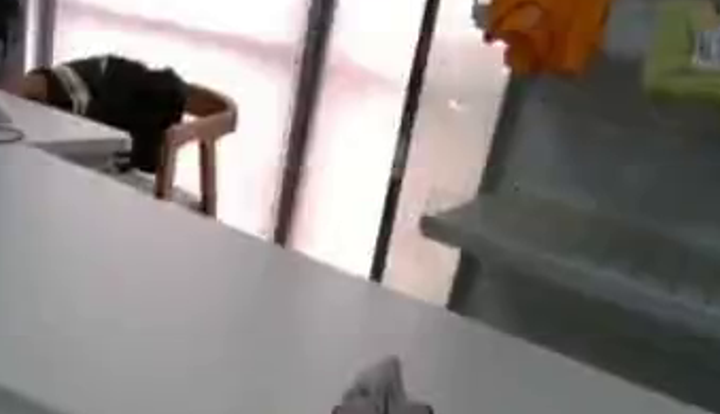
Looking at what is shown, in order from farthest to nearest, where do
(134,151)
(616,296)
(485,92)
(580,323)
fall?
(134,151) > (485,92) > (580,323) > (616,296)

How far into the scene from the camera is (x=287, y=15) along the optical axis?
2.12m

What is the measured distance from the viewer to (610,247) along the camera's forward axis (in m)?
1.24

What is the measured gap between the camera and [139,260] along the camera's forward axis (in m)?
0.62

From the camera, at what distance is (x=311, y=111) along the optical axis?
208.8 centimetres

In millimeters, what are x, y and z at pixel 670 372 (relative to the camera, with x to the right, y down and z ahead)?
(625, 333, 1384)

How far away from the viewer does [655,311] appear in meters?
1.04

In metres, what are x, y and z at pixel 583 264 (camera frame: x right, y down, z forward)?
(0.356, 0.092, 1.114)

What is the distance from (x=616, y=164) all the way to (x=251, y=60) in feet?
3.97

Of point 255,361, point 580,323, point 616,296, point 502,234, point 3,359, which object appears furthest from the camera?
point 580,323

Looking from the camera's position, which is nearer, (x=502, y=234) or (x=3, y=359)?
(x=3, y=359)

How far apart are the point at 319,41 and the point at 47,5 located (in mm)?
1224

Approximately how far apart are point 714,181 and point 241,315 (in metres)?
1.11

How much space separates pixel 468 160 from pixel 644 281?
30.53 inches

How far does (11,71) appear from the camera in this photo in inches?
104.82

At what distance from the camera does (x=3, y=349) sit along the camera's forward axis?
436 mm

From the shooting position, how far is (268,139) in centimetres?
220.1

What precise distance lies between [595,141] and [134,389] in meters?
1.22

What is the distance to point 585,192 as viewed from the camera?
1465 millimetres

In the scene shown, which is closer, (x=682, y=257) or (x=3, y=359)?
(x=3, y=359)

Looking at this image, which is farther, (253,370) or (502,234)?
(502,234)

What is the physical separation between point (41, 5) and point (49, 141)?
1936 mm

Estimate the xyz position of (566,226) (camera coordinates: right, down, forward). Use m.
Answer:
(0.392, 0.038, 1.335)
